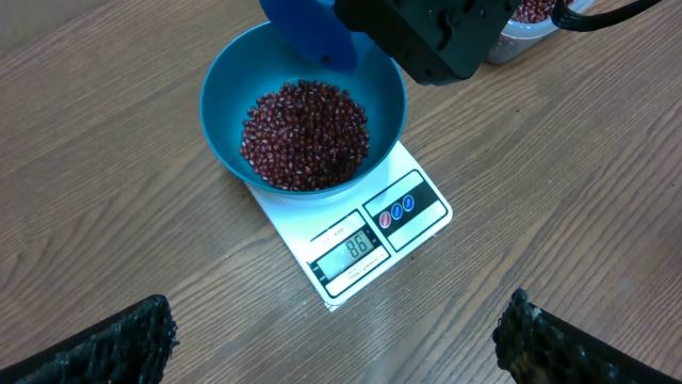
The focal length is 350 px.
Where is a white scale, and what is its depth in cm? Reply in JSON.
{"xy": [352, 230], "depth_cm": 32.7}
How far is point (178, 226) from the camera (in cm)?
34.4
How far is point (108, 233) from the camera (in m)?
0.34
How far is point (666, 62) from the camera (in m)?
0.43
